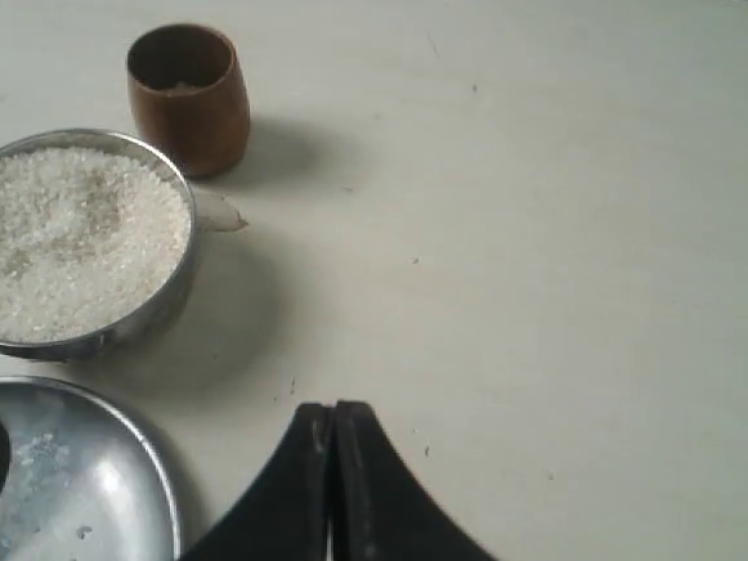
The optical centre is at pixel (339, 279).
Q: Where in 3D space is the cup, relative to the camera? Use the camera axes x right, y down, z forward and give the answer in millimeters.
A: -79, -93, 390
